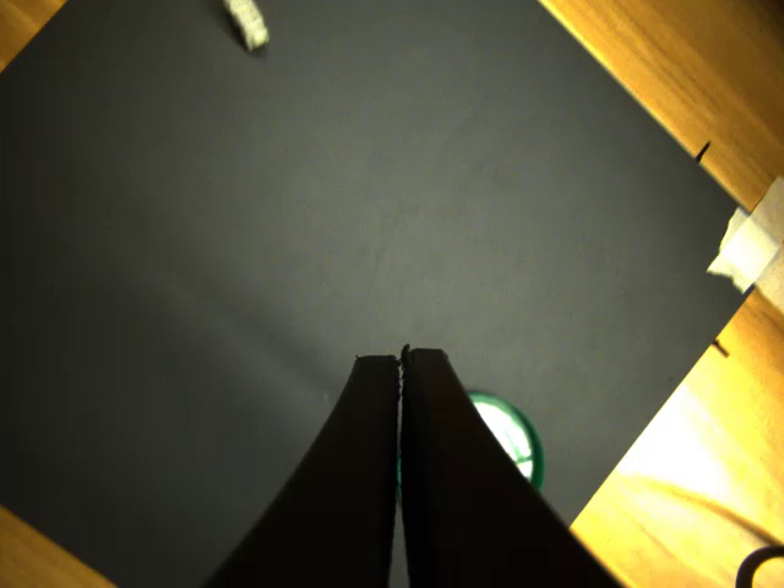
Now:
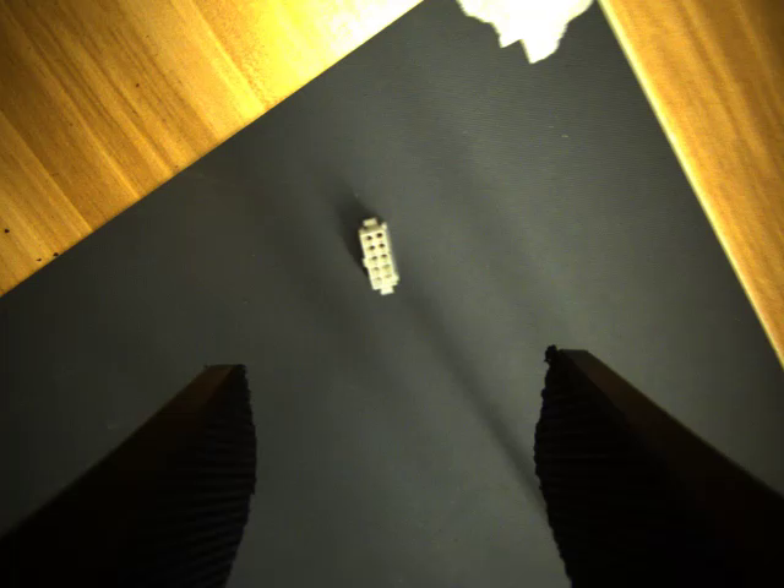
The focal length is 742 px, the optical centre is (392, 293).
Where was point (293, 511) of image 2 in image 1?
[246, 190]
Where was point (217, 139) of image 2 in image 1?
out of view
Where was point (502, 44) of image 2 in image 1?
out of view
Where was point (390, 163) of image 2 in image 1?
out of view
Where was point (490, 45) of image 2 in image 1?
out of view
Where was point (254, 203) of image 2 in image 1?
out of view
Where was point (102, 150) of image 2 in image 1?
out of view
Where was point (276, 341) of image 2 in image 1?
[185, 32]
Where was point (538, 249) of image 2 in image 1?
out of view
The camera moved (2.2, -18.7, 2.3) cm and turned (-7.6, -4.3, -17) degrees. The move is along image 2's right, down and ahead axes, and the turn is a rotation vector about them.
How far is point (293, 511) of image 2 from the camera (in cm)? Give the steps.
Same point in image 1: (246, 190)
Lens distortion: small
With the camera's turn undone = (246, 190) rotated by (7.6, 4.3, 17) degrees = (351, 59)
Shift in y = 59 - 511 = -452 px
Pixels from centre = 59 - 293 = -234 px
Depth = (focal length * move down - pixels from centre * move ahead) / shift = (742 * (-18.7) - (-234) * 2.3) / (-452) = (-13875.4 - (-538.2)) / (-452) = -13337.2 / (-452) = 29.5 cm
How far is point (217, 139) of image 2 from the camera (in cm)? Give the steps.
Same point in image 1: out of view, so can't triangulate
Depth ~ 26.4 cm
